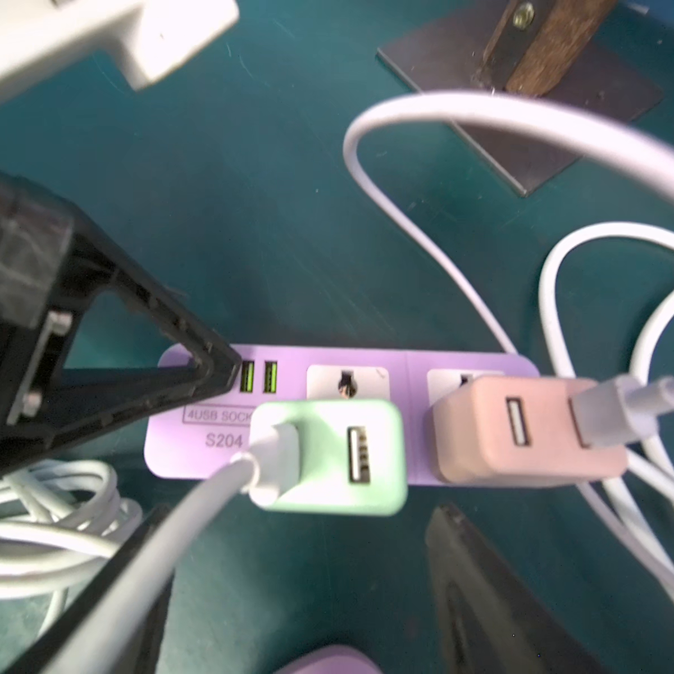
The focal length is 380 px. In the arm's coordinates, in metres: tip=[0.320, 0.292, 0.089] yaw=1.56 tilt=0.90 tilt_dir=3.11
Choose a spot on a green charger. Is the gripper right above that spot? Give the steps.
Green charger: pixel (324, 461)
Spot straight below the gripper: (300, 522)
Offset right in the image: about 0.003 m
Offset up in the image: about 0.017 m
Image right, in the arm's axes = (cos(yaw), sin(yaw)) = (cos(1.56), sin(1.56)) = (0.011, 1.000)
Image up, in the arm's axes = (-sin(yaw), cos(yaw)) = (-1.000, 0.011)
Move = offset right * image right + offset up * image up = 0.003 * (0.011, 1.000) + 0.017 * (-1.000, 0.011) = (-0.017, 0.003) m
Target = tip + move = (0.320, 0.292) + (-0.017, 0.003) = (0.303, 0.295) m
Length of the move = sqrt((-0.017)^2 + 0.003^2) = 0.017 m
Lined up (within 0.02 m)? 0.017 < 0.02, so yes
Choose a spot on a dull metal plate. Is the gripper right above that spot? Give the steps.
Dull metal plate: pixel (613, 92)
Spot straight below the gripper: (300, 522)
Offset right in the image: about 0.219 m
Offset up in the image: about 0.254 m
Image right, in the arm's axes = (cos(yaw), sin(yaw)) = (cos(1.56), sin(1.56)) = (0.011, 1.000)
Image up, in the arm's axes = (-sin(yaw), cos(yaw)) = (-1.000, 0.011)
Move = offset right * image right + offset up * image up = 0.219 * (0.011, 1.000) + 0.254 * (-1.000, 0.011) = (-0.252, 0.222) m
Target = tip + move = (0.320, 0.292) + (-0.252, 0.222) = (0.068, 0.514) m
Length of the move = sqrt((-0.252)^2 + 0.222^2) = 0.336 m
Lined up (within 0.02 m)? 0.336 >= 0.02, so no
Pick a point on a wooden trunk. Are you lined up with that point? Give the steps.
Wooden trunk: pixel (538, 41)
Spot straight below the gripper: (300, 522)
Offset right in the image: about 0.135 m
Offset up in the image: about 0.236 m
Image right, in the arm's axes = (cos(yaw), sin(yaw)) = (cos(1.56), sin(1.56)) = (0.011, 1.000)
Image up, in the arm's axes = (-sin(yaw), cos(yaw)) = (-1.000, 0.011)
Move = offset right * image right + offset up * image up = 0.135 * (0.011, 1.000) + 0.236 * (-1.000, 0.011) = (-0.235, 0.138) m
Target = tip + move = (0.320, 0.292) + (-0.235, 0.138) = (0.085, 0.430) m
Length of the move = sqrt((-0.235)^2 + 0.138^2) = 0.273 m
Lined up (within 0.02 m)? 0.273 >= 0.02, so no
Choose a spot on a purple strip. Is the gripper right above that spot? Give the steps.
Purple strip: pixel (404, 380)
Spot straight below the gripper: (300, 522)
Offset right in the image: about 0.040 m
Offset up in the image: about 0.050 m
Image right, in the arm's axes = (cos(yaw), sin(yaw)) = (cos(1.56), sin(1.56)) = (0.011, 1.000)
Image up, in the arm's axes = (-sin(yaw), cos(yaw)) = (-1.000, 0.011)
Move = offset right * image right + offset up * image up = 0.040 * (0.011, 1.000) + 0.050 * (-1.000, 0.011) = (-0.050, 0.041) m
Target = tip + move = (0.320, 0.292) + (-0.050, 0.041) = (0.270, 0.333) m
Length of the move = sqrt((-0.050)^2 + 0.041^2) = 0.065 m
Lined up (within 0.02 m)? 0.065 >= 0.02, so no
